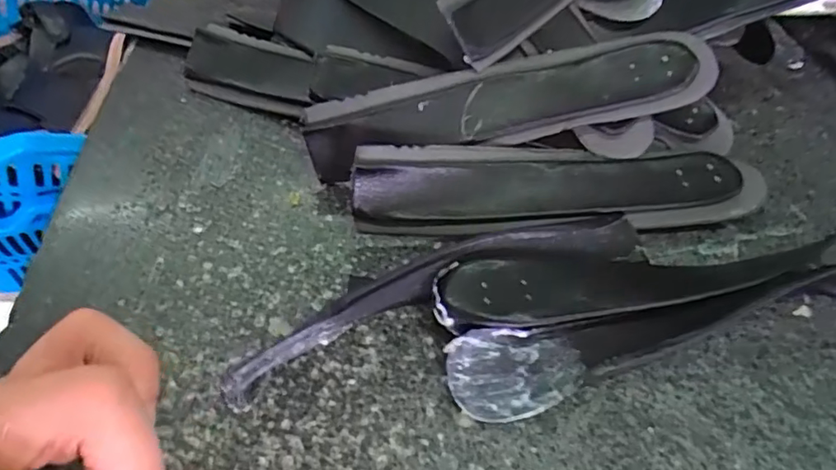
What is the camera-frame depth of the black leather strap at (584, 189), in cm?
22.0
